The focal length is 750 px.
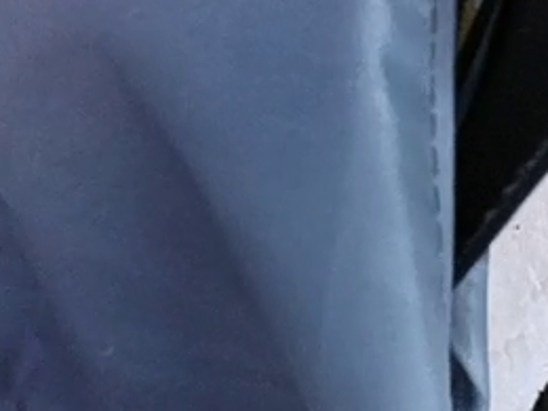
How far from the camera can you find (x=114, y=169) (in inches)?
3.37

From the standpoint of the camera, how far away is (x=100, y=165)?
87 mm

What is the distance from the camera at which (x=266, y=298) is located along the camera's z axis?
71mm

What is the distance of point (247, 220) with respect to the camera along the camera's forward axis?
7.1cm

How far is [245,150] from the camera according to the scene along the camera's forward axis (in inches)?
2.76

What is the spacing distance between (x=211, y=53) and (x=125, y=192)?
22mm

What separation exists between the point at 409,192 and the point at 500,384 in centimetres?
21.6

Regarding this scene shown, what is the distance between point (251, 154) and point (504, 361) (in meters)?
0.223

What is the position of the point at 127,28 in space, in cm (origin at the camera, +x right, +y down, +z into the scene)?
(-1.6, -1.8, 7.7)

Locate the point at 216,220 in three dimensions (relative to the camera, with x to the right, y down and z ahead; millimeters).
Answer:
(-6, 1, 74)

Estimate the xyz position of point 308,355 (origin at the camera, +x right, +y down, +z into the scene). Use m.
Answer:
(0.003, 0.014, 0.068)

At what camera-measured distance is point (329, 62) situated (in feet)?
0.219

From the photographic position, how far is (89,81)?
8.3cm

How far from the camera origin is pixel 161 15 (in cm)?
7.5

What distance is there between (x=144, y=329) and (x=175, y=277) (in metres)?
0.011

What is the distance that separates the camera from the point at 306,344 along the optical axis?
68 millimetres
